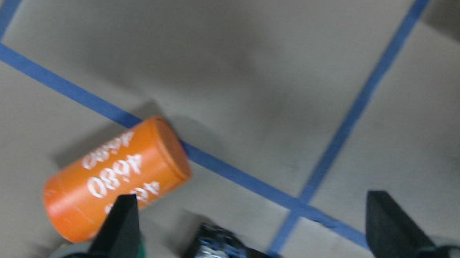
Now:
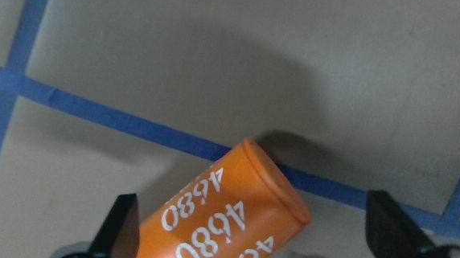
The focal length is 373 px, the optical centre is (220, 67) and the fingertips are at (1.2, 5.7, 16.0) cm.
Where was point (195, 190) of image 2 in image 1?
[109, 144]
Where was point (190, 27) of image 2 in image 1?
[129, 28]
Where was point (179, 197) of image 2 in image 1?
[98, 147]
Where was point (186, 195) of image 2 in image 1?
[103, 147]
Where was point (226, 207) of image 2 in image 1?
[127, 157]
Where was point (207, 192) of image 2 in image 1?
[117, 146]
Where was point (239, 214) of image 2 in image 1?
[136, 162]
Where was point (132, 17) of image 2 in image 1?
[87, 13]
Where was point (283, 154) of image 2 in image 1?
[184, 133]
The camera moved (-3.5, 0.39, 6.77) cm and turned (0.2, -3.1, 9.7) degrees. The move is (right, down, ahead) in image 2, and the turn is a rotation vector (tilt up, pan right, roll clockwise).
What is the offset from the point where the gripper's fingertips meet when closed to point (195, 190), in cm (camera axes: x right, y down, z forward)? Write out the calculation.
Match in image 1: (109, 144)
Lens distortion: small
With the camera's turn undone = (109, 144) rotated by (-0.2, 3.1, -9.7) degrees = (145, 160)
Shift in x = 145 − 195 = -50 px
Pixels from centre = 145 − 220 = -75 px
Depth = (focal length × move right − pixels from centre × move ahead) ÷ shift = (373 × (-3.5) − (-75) × 6.77) ÷ (-50) = (-1305.5 − (-507.75)) ÷ (-50) = -797.75 ÷ (-50) = 16.0 cm
Right of the camera = (x − centre x) × depth ÷ focal length = (195 − 220) × 16.0 ÷ 373 = -1.1 cm
Down from the camera = (y − centre y) × depth ÷ focal length = (190 − 67) × 16.0 ÷ 373 = 5.3 cm
From the fingertips = (right, down, depth) − fingertips = (-1.1, 5.3, 16.0) − (1.2, 5.7, 16.0) = (-2.3, -0.4, 0.0) cm
If I closed now, would that point be between the fingertips? maybe
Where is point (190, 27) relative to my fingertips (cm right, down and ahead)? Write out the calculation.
Match in image 1: (129, 28)
Lens distortion: small
With the camera's turn undone = (129, 28) rotated by (-0.2, 3.1, -9.7) degrees = (145, 44)
Shift in x = 145 − 190 = -45 px
Pixels from centre = 145 − 220 = -75 px
Depth = (focal length × move right − pixels from centre × move ahead) ÷ shift = (373 × (-3.5) − (-75) × 6.77) ÷ (-45) = (-1305.5 − (-507.75)) ÷ (-45) = -797.75 ÷ (-45) = 17.7 cm
Right of the camera = (x − centre x) × depth ÷ focal length = (190 − 220) × 17.7 ÷ 373 = -1.4 cm
Down from the camera = (y − centre y) × depth ÷ focal length = (27 − 67) × 17.7 ÷ 373 = -1.9 cm
From the fingertips = (right, down, depth) − fingertips = (-1.4, -1.9, 17.7) − (1.2, 5.7, 16.0) = (-2.6, -7.6, 1.7) cm
If I closed now, would that point be between the fingertips? no
